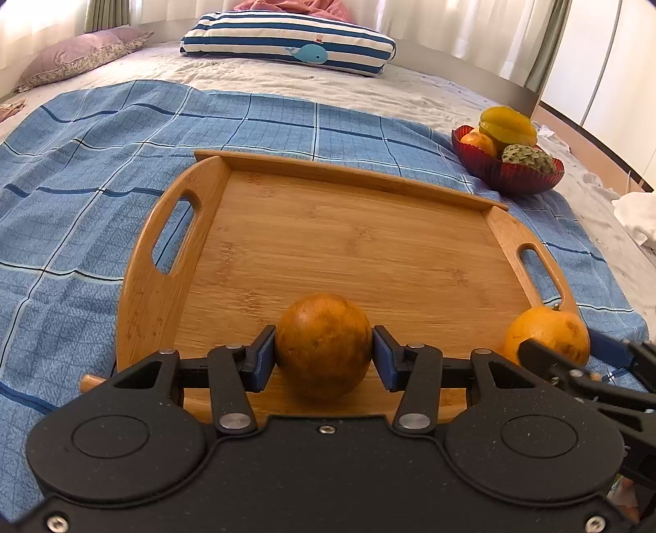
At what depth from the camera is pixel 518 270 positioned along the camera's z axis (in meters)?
0.273

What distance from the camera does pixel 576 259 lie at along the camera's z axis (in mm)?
329

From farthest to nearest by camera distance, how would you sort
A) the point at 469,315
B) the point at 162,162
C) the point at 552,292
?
the point at 162,162 > the point at 552,292 > the point at 469,315

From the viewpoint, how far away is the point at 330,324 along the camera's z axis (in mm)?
126

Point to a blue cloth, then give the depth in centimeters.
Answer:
(82, 164), 27.0 centimeters

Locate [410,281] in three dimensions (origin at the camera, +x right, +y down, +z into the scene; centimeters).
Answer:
(6.5, 1.8, 23.6)

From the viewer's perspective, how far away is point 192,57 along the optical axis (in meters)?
0.789

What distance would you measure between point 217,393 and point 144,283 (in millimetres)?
119

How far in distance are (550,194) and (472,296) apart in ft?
1.343

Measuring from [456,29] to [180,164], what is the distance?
1.546 m

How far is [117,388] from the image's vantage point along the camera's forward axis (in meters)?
0.062

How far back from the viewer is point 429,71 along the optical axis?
1.276 m

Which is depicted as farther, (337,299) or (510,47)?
(510,47)

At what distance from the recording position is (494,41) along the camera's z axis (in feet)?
3.616

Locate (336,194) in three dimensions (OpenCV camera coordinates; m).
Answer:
(0.009, -0.063, 0.298)

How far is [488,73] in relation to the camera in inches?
48.85

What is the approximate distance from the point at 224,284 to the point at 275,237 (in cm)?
6.0

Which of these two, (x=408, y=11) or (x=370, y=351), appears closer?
(x=370, y=351)
